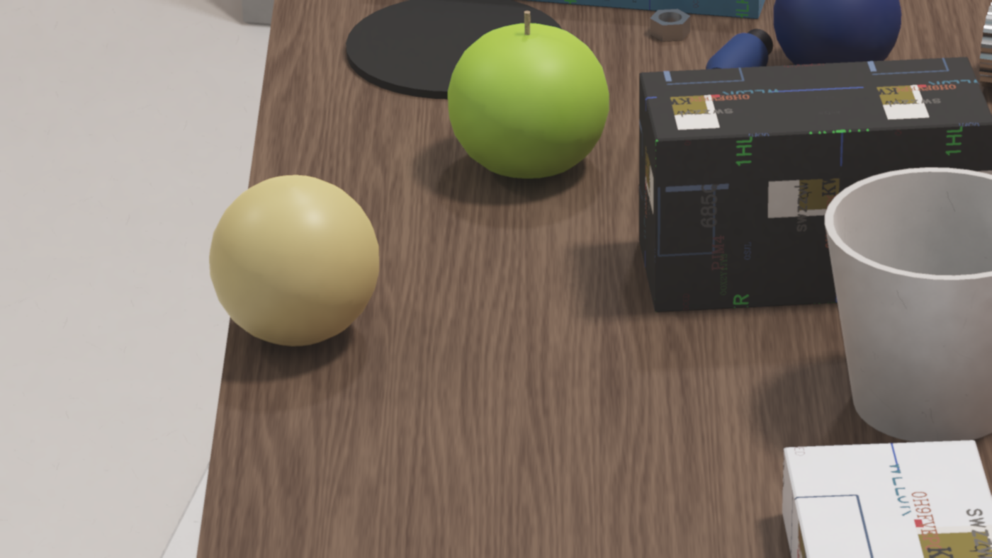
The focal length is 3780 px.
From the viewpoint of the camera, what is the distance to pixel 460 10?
1741mm

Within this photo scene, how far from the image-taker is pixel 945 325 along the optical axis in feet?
4.529

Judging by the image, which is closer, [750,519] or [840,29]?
[750,519]

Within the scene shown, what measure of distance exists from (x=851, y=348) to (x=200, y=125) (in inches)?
63.49

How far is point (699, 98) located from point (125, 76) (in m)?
1.609

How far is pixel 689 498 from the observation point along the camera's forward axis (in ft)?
4.552

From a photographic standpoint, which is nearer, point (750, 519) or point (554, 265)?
point (750, 519)

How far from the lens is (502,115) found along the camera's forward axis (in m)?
1.569

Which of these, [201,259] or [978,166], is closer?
[978,166]

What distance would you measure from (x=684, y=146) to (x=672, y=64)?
0.234 metres

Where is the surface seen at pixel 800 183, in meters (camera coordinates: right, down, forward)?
(0.119, -0.037, 1.481)

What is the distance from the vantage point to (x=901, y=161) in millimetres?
1479

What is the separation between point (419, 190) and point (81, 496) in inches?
37.95

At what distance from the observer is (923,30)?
1724 mm

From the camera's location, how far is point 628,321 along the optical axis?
1500 mm

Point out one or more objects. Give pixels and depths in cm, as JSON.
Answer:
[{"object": "ball", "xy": [294, 260], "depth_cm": 144.6}, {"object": "nut", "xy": [669, 25], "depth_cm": 171.5}]

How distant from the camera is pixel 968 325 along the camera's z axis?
1381mm

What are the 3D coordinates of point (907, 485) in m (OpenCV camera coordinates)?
(0.146, 0.073, 1.339)
